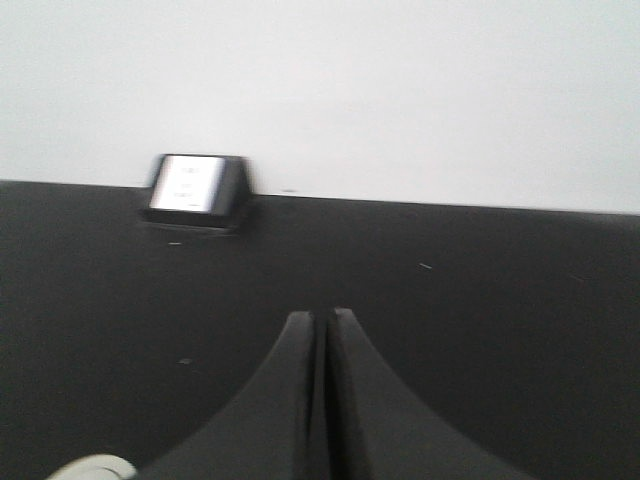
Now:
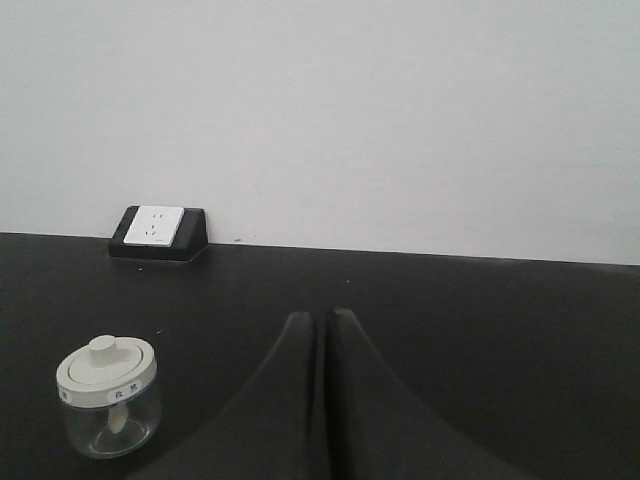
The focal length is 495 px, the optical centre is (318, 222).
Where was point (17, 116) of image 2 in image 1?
[12, 55]
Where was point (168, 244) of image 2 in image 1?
[204, 210]
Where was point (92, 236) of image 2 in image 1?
[130, 186]
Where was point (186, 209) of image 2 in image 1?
[227, 159]
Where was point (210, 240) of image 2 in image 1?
[255, 191]
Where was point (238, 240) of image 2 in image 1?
[288, 191]
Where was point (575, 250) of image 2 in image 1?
out of view
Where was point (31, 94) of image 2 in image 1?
[18, 27]
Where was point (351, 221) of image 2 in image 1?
[431, 169]
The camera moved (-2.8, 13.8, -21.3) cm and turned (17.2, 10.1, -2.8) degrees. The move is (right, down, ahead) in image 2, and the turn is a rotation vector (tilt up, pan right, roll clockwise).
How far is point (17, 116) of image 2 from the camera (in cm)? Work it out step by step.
Match in image 1: (12, 55)
Lens distortion: small
Without the rotation = (12, 55) rotated by (-17.2, -10.1, 2.8) degrees = (-94, 181)
Parallax in x = -94 - 17 = -111 px
Pixels from centre = -94 - 318 = -412 px
Depth = (focal length * move right - pixels from centre * move ahead) / parallax = (495 * (-2.8) - (-412) * (-21.3)) / (-111) = (-1386 - 8775.6) / (-111) = -10161.6 / (-111) = 91.5 cm
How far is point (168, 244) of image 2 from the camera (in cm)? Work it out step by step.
Match in image 1: (204, 210)
Lens distortion: small
Without the rotation = (204, 210) rotated by (-17.2, -10.1, 2.8) degrees = (97, 358)
Parallax in y = 358 - 244 = 114 px
Pixels from centre = 358 - 222 = 136 px
Depth = (focal length * move down - pixels from centre * move ahead) / parallax = (495 * 13.8 - 136 * (-21.3)) / 114 = (6831 - (-2896.8)) / 114 = 9727.8 / 114 = 85.3 cm
